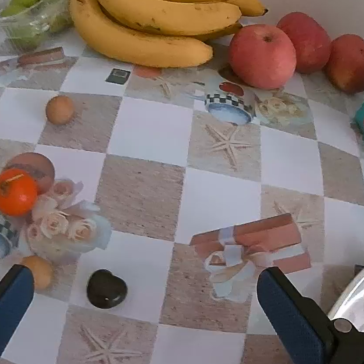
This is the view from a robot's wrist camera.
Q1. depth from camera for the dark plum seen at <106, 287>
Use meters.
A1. about 0.168 m

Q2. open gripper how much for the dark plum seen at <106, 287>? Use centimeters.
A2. about 2.7 cm

